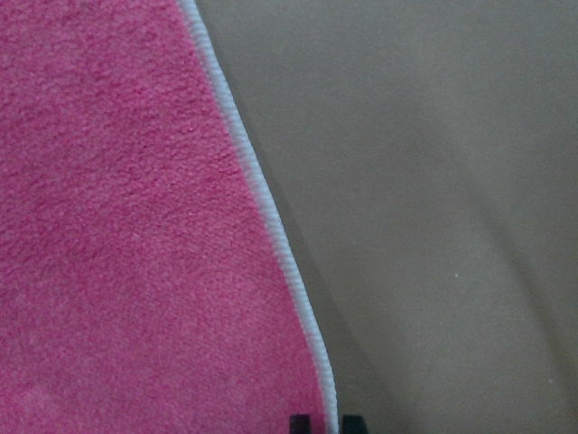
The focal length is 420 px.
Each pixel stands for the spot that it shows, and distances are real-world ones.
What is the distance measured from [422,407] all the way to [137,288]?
0.120 metres

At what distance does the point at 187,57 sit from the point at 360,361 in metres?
0.134

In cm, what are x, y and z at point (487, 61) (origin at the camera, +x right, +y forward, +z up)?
(7.4, 15.7, 5.8)

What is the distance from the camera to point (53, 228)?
0.160m

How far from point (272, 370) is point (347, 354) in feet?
0.098

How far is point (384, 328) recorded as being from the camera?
0.535 ft

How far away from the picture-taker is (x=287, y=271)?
0.158 metres

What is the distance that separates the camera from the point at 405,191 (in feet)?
0.525

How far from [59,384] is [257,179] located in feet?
0.369

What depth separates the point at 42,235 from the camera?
16.1cm

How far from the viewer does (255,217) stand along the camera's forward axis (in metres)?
0.158

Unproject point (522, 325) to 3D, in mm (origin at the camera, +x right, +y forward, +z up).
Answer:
(90, 162, -42)

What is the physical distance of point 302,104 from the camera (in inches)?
6.27

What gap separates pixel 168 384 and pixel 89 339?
0.116 feet

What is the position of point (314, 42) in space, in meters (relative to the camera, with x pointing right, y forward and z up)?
(0.009, 0.158, 0.066)

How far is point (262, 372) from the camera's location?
0.529ft

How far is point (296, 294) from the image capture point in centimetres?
15.7

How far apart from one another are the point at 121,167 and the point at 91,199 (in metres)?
0.017
